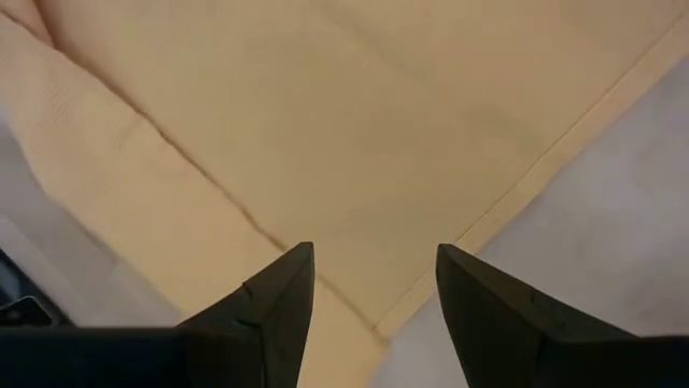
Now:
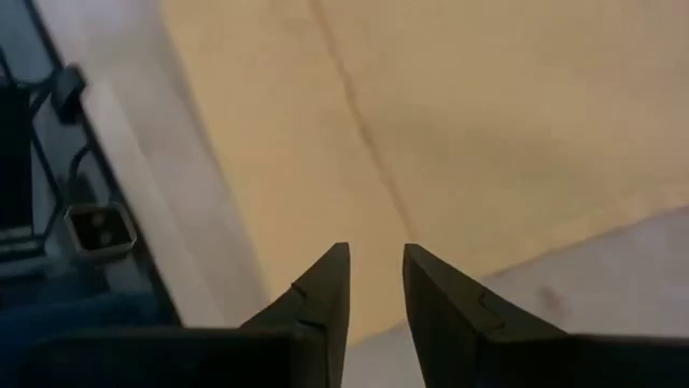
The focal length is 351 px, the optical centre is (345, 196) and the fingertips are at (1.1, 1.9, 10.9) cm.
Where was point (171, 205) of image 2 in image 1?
[75, 283]
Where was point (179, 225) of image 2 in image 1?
[87, 297]
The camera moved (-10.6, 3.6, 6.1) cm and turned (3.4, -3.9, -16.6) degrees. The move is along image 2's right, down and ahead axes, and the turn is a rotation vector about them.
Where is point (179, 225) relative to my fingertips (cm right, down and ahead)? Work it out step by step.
Same point in image 1: (87, 297)
Lens distortion: small
With the camera's turn undone = (87, 297) rotated by (-3.4, 3.9, 16.6) degrees = (99, 242)
Shift in x = 99 - 179 = -80 px
Pixels from centre = 99 - 345 = -246 px
Depth = (focal length × move right - pixels from centre × move ahead) / shift = (351 × (-10.6) - (-246) × 6.1) / (-80) = (-3720.6 - (-1500.6)) / (-80) = -2220 / (-80) = 27.8 cm
Right of the camera ≈ -13.3 cm
Down from the camera ≈ 2.3 cm
From the fingertips = (right, down, depth) - fingertips = (-13.3, 2.3, 27.8) - (1.1, 1.9, 10.9) = (-14.4, 0.4, 16.9) cm
Between the fingers? no
